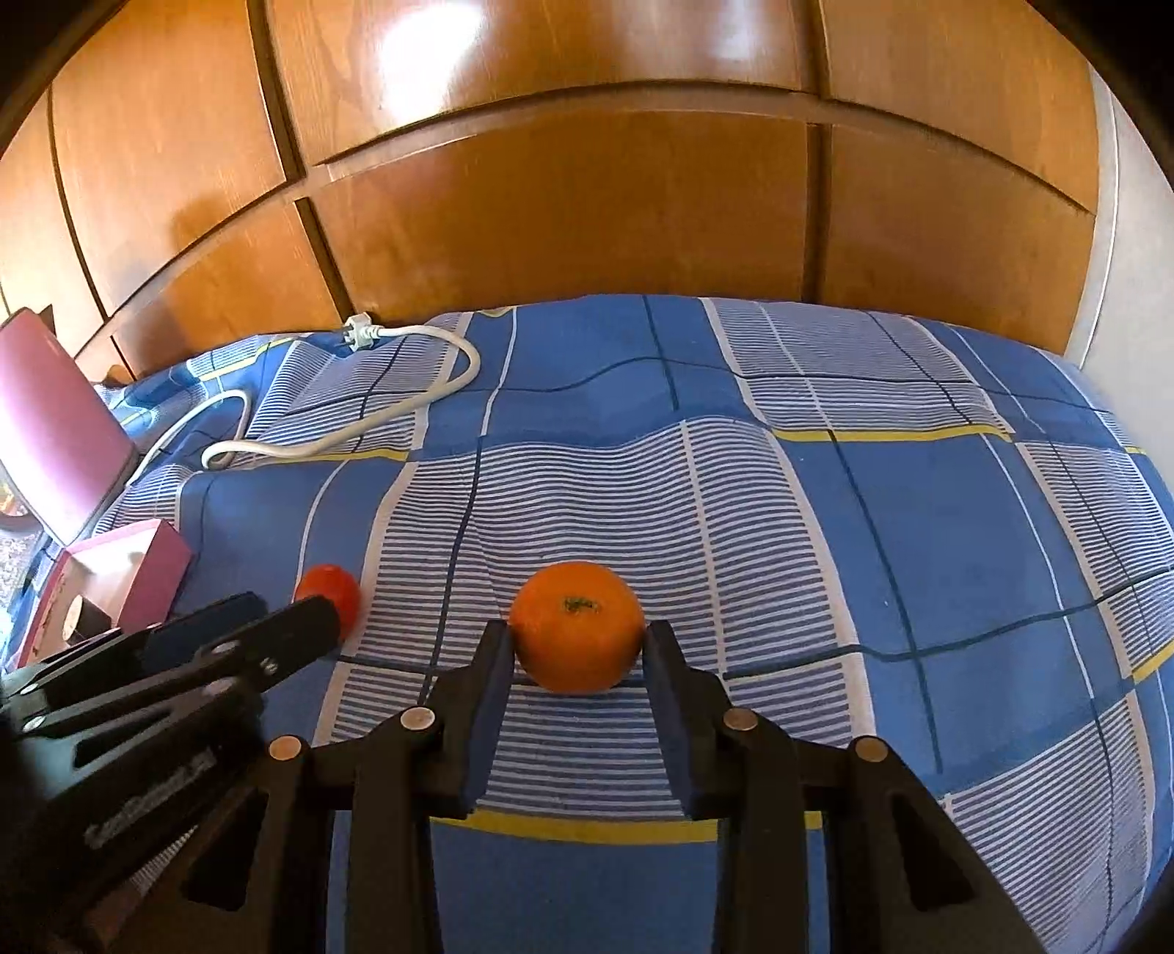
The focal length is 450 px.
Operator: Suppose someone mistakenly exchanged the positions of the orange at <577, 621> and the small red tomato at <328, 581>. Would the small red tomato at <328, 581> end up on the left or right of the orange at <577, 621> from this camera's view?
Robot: right
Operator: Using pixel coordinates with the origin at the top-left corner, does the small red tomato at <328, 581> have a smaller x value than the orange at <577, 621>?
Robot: yes
